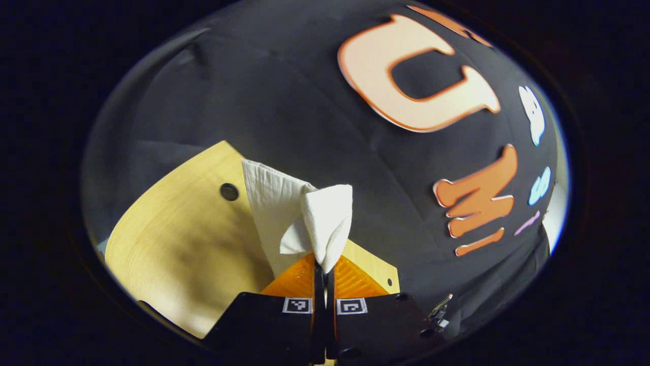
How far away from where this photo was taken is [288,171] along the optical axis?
49.0cm

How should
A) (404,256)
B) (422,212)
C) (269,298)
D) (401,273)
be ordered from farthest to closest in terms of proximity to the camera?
(401,273) → (404,256) → (422,212) → (269,298)

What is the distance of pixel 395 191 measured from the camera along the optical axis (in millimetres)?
466

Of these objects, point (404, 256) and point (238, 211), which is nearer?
point (238, 211)

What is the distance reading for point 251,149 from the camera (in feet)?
1.493

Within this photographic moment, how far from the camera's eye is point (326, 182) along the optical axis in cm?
49.1

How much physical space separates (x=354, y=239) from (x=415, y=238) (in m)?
0.280

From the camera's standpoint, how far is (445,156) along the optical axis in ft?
1.166

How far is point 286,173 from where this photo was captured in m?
0.495

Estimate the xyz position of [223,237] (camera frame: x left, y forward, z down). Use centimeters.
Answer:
(24.0, 31.2, 13.5)

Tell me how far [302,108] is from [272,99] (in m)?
0.085

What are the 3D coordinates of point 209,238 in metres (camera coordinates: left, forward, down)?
(0.261, 0.282, 0.133)

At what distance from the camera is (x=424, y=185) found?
428 mm

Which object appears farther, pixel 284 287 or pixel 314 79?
pixel 314 79

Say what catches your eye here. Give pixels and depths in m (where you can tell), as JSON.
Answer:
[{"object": "white trousers", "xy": [325, 223], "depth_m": 0.111}, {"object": "bench", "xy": [177, 244]}]

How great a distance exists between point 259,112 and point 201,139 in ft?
0.787

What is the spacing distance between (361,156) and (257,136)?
0.989 ft

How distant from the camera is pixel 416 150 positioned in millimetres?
367
